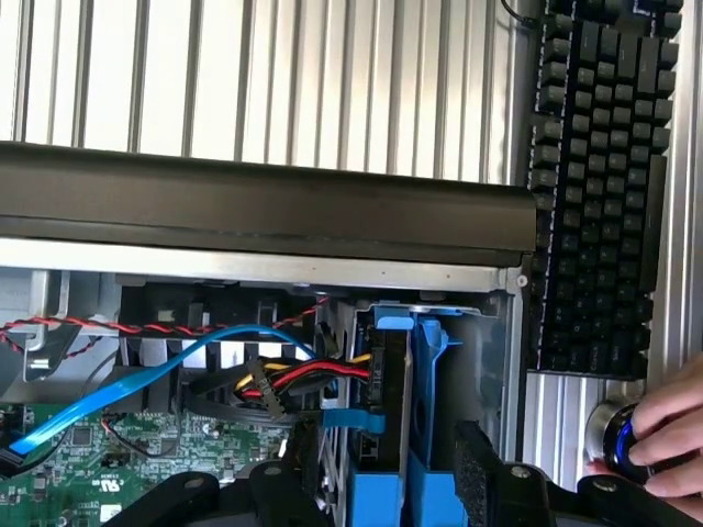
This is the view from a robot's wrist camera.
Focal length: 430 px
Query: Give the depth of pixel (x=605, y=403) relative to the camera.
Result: Around 375 mm.
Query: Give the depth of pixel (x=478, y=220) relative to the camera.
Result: Around 183 mm.
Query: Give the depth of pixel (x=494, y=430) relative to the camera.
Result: Around 202 mm.
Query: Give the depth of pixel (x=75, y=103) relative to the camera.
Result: Around 324 mm.
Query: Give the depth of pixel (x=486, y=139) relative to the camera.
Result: Around 367 mm.
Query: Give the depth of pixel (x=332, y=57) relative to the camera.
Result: Around 350 mm.
